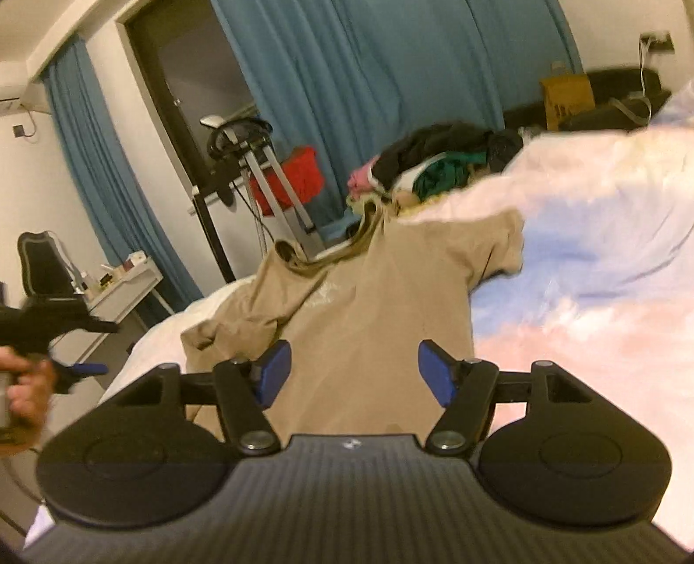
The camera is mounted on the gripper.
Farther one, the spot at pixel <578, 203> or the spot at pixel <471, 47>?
The spot at pixel <471, 47>

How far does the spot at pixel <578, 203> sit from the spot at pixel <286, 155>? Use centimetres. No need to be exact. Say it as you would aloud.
One hundred thirty-nine centimetres

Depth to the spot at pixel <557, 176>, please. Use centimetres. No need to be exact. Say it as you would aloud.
Forty-six centimetres

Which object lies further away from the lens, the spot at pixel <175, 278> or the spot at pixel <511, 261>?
The spot at pixel <175, 278>

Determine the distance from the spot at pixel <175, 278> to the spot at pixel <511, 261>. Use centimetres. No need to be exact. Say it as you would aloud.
Two hundred eleven centimetres

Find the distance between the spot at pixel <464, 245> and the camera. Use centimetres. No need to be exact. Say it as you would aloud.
Forty-one centimetres

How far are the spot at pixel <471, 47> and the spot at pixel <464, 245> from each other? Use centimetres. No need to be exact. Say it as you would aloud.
One hundred fifty-one centimetres

